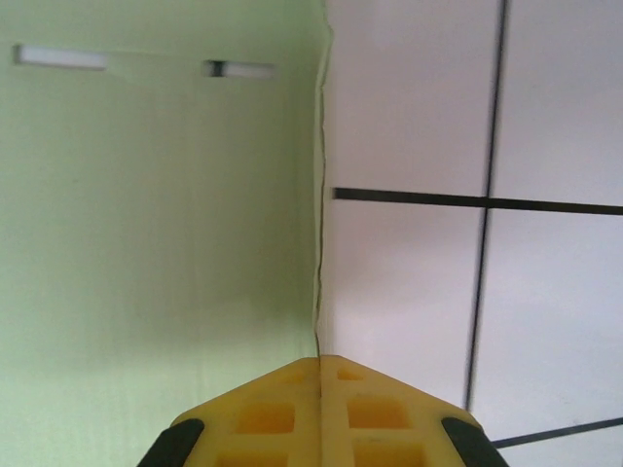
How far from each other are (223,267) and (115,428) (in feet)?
0.185

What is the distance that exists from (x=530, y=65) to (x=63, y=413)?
194 millimetres

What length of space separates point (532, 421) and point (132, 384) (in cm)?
16.2

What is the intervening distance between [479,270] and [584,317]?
6.4 centimetres

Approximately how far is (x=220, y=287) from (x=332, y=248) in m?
0.038

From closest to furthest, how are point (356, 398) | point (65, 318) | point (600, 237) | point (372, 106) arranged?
point (356, 398) < point (65, 318) < point (372, 106) < point (600, 237)

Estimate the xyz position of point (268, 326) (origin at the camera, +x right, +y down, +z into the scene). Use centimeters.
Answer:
(-1.4, 2.8, 12.3)

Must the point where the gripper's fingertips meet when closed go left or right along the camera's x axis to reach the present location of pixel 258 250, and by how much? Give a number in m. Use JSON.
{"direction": "left", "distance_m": 0.018}

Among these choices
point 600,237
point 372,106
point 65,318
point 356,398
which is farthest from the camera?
point 600,237

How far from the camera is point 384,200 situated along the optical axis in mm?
131

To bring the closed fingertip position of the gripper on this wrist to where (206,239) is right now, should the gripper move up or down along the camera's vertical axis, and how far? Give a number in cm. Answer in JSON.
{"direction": "up", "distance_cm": 3.4}

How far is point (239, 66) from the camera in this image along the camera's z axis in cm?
11.2

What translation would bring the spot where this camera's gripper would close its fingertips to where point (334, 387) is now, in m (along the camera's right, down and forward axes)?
(0.002, -0.005, -0.019)

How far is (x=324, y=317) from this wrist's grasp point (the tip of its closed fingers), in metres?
0.036

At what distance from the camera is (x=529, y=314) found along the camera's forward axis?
15.7cm

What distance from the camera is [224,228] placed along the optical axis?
0.115 m

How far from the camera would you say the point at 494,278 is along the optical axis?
15.0cm

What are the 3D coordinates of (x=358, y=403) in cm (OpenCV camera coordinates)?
(0.9, 3.0, 7.0)

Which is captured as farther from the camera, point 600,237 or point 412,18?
point 600,237

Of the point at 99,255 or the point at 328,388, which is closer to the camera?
the point at 328,388

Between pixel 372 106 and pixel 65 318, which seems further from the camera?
pixel 372 106

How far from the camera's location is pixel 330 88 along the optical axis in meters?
0.121

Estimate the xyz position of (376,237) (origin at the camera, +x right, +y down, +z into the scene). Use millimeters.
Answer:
(22, 0, 131)

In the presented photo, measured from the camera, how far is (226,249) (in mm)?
116

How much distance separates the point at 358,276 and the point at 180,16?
0.095m

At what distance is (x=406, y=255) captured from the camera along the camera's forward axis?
136 mm

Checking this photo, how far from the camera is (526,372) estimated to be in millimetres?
161
